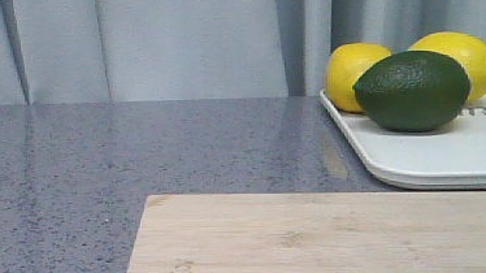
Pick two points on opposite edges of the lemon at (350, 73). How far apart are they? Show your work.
Actual size ≈ 6.0 cm
Opposite edges: (335, 105), (366, 43)
Apparent size = √((366 - 335)² + (105 - 43)²) = 69 px
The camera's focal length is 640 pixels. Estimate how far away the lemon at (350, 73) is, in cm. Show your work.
Distance from the camera = focal length · actual size / apparent size = 640 · 6.0 / 69 = 55.7 cm
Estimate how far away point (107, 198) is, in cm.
43.0
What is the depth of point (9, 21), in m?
0.660
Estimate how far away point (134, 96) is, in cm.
68.7
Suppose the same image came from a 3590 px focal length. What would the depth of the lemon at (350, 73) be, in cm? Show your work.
Distance from the camera = focal length · actual size / apparent size = 3590 · 6.0 / 69 = 312.2 cm
